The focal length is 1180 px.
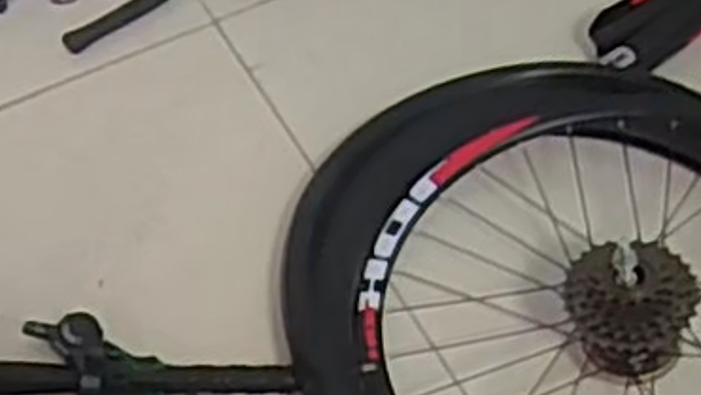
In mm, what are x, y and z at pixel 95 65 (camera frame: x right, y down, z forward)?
(-256, -134, 1173)

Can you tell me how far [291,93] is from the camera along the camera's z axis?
1.182 metres

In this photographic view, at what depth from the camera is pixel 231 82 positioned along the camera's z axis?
1.182 metres

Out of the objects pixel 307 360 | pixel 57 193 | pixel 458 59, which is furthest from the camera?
pixel 458 59

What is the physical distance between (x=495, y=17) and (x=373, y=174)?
24.7cm

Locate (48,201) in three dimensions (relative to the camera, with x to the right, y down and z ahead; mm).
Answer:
(-285, 3, 1091)

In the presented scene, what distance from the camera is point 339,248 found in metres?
1.075

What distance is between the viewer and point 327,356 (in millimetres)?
994

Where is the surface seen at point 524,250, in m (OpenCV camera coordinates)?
(0.157, 0.049, 1.106)

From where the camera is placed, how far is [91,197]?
109.9 centimetres

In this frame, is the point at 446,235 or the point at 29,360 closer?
the point at 29,360

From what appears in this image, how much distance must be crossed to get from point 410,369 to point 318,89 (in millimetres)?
303

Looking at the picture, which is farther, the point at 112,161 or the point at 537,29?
the point at 537,29

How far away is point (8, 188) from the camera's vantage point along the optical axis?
3.583ft

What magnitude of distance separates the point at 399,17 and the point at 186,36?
8.82 inches

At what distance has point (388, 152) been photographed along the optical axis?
114.6cm

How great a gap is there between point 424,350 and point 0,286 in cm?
38.9

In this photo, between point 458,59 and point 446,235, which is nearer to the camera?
point 446,235

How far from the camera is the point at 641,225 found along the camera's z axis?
1.095 meters

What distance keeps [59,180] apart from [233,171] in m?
0.167

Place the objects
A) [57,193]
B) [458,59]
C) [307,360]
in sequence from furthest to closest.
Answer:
1. [458,59]
2. [57,193]
3. [307,360]

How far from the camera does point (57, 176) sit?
1.107 metres

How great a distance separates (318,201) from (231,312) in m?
0.135
